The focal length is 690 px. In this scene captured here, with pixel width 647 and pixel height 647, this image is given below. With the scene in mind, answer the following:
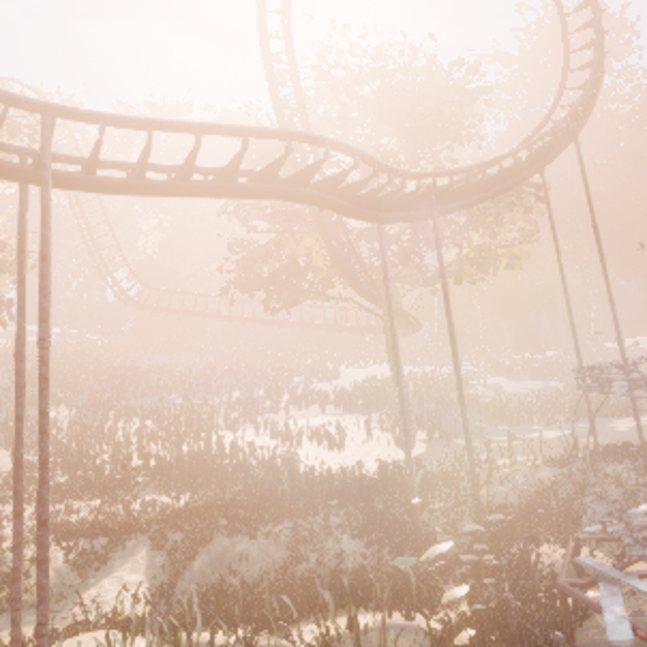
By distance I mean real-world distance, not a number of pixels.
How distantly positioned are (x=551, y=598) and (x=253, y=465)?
17.3 meters

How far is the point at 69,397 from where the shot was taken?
147 ft

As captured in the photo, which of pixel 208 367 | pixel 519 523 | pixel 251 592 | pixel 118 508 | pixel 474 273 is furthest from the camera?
pixel 208 367

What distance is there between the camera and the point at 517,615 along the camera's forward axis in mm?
11605

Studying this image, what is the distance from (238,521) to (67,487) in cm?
952

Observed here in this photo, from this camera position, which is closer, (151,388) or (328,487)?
(328,487)

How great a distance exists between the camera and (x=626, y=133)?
6688cm

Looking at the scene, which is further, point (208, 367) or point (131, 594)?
point (208, 367)

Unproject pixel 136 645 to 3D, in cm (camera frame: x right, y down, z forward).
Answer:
(-347, 590, 1502)

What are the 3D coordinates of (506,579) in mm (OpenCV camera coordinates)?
(3507, 4621, 13844)

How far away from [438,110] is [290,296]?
11.7m

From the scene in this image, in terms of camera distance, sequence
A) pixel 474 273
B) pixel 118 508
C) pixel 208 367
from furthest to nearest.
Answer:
pixel 208 367 → pixel 474 273 → pixel 118 508

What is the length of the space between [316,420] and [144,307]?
751 inches

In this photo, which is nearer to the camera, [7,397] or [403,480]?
[403,480]

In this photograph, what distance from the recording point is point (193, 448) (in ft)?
106

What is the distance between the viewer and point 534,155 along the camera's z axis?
74.1ft

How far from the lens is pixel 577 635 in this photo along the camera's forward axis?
41.1ft

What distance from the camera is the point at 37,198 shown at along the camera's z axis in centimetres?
6477

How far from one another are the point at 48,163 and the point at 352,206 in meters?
7.45

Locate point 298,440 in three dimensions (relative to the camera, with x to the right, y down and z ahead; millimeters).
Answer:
(-992, 5111, 34284)

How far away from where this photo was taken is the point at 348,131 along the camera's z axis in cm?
3278

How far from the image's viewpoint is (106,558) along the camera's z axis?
2077 centimetres

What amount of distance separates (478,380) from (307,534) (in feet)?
107
